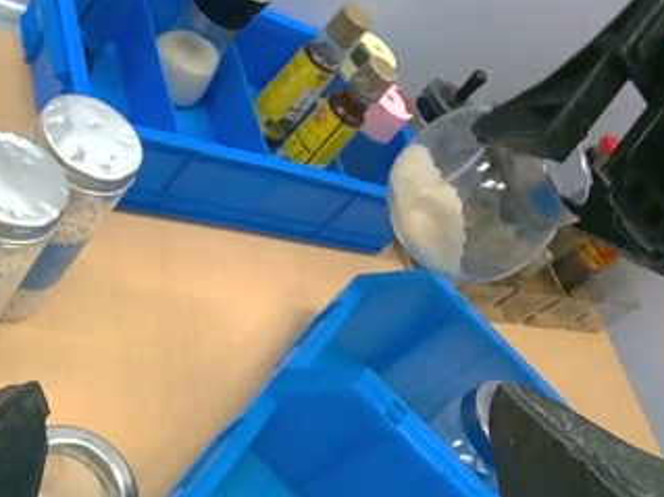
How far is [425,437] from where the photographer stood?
1.653ft

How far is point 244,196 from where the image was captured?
64.9 centimetres

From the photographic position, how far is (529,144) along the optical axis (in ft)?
1.346

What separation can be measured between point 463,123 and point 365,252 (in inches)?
12.76

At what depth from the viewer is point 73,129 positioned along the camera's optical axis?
418 millimetres

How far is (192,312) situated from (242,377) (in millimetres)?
60

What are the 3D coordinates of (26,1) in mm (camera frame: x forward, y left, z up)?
(684, 256, 206)

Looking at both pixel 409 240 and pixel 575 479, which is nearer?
pixel 575 479

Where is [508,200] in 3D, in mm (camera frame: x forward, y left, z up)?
(446, -95, 25)

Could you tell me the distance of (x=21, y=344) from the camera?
49.7 cm

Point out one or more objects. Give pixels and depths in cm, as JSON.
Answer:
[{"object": "jar", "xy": [461, 198], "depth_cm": 45.6}]

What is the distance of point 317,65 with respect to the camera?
0.698 m

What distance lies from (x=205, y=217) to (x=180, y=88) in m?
0.124

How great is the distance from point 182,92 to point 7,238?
365 millimetres

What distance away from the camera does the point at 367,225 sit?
0.738 metres

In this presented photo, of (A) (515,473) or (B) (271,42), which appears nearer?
(A) (515,473)

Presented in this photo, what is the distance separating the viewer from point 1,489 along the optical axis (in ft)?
0.409
